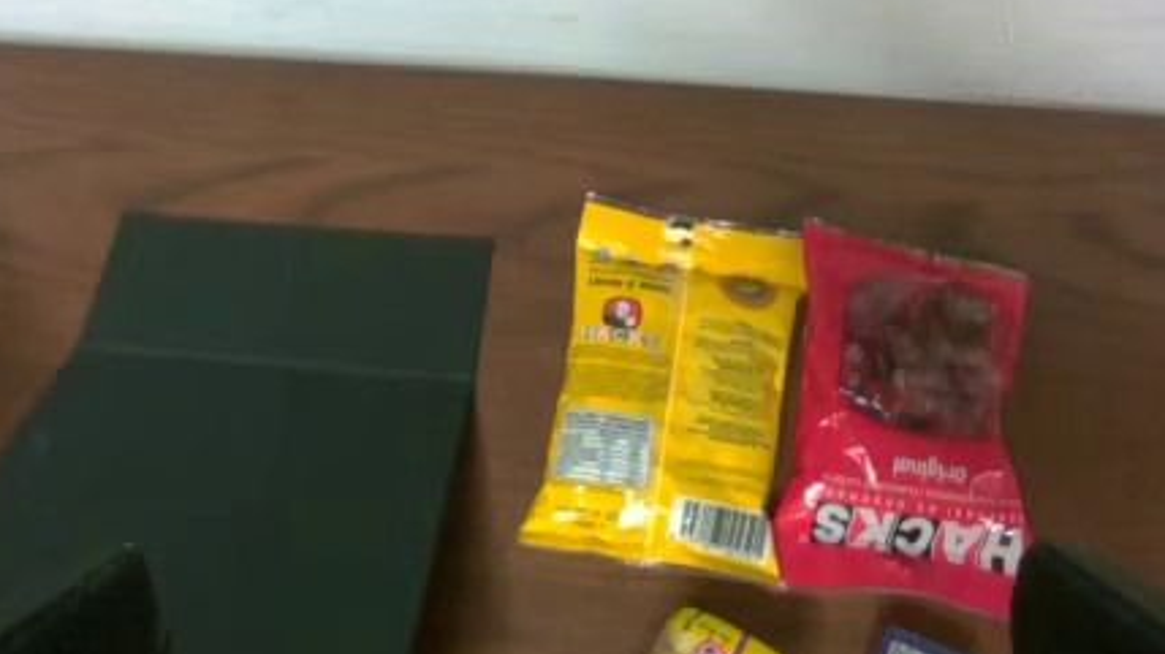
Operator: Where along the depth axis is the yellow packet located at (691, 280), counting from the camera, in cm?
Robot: 42.0cm
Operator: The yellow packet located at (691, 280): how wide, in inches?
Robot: 3.7in
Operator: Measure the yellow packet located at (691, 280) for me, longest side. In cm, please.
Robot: 17.0cm
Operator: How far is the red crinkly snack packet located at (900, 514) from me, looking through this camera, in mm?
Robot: 373mm
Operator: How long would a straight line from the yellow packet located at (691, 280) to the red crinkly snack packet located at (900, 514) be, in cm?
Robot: 13.8cm
